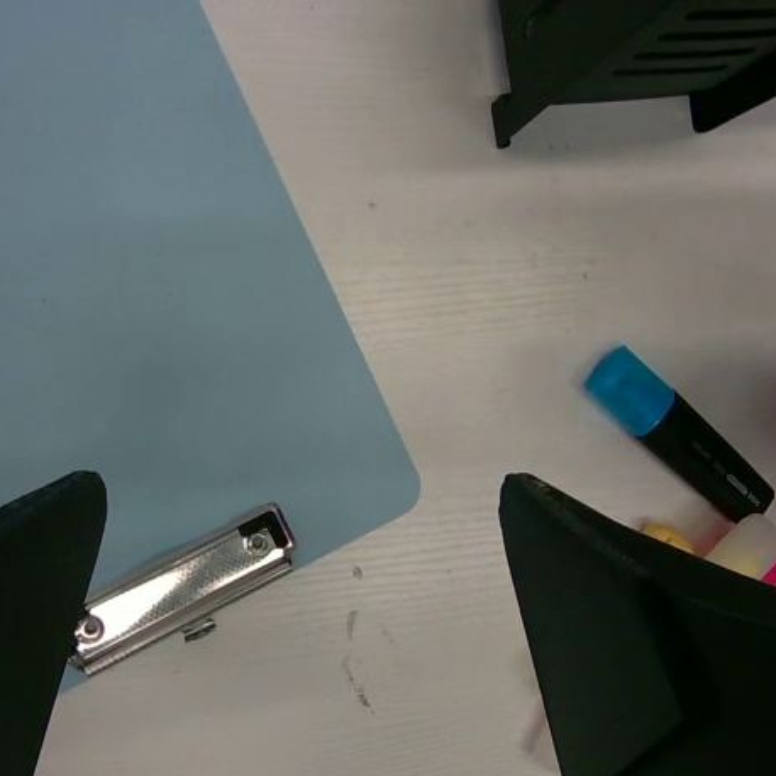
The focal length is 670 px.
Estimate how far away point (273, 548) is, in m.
0.262
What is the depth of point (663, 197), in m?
0.299
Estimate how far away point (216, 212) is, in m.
0.266
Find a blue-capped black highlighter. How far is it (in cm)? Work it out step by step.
Location: (648, 407)
Edges: (661, 459), (701, 415)
Size in pixels = sqrt((701 - 661)^2 + (459 - 415)^2) = 59 px
True size ≈ 2.5 cm
Depth = focal length * true size / size in pixels = 670 * 2.5 / 59 = 28.4 cm
